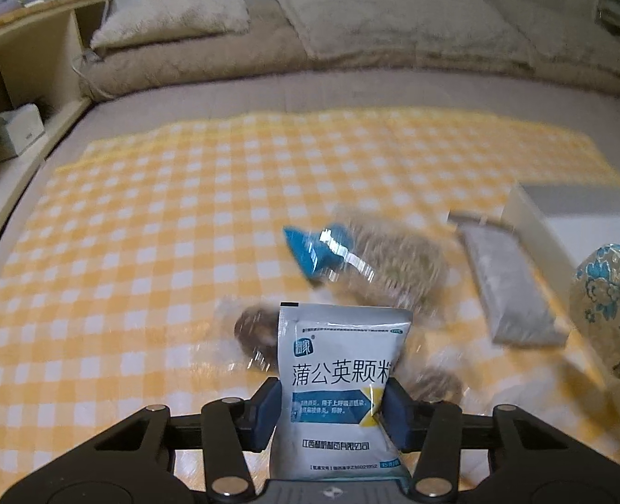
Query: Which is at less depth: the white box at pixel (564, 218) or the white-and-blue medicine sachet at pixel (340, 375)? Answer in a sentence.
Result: In the comparison between the white box at pixel (564, 218) and the white-and-blue medicine sachet at pixel (340, 375), the closer to the camera is the white-and-blue medicine sachet.
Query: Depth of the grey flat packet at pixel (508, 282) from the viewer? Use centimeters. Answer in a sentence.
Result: From the viewpoint of this photo, the grey flat packet at pixel (508, 282) is 26.0 centimeters away.
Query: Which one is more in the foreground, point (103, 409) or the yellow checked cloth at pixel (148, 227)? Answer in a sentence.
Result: Weighing point (103, 409) against the yellow checked cloth at pixel (148, 227) for camera distance, the nearer is point (103, 409).
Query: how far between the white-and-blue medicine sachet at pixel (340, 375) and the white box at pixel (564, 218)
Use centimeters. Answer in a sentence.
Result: The distance of the white-and-blue medicine sachet at pixel (340, 375) from the white box at pixel (564, 218) is about 38.4 centimeters.
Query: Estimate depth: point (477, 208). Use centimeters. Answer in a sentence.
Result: Point (477, 208) is at a depth of 36.4 centimeters.
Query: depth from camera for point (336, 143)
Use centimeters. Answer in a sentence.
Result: In camera coordinates, point (336, 143) has a depth of 46.4 centimeters.
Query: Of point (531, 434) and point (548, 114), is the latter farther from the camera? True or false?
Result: True
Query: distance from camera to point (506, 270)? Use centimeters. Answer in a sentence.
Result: From where the picture was taken, point (506, 270) is about 27.0 centimeters away.
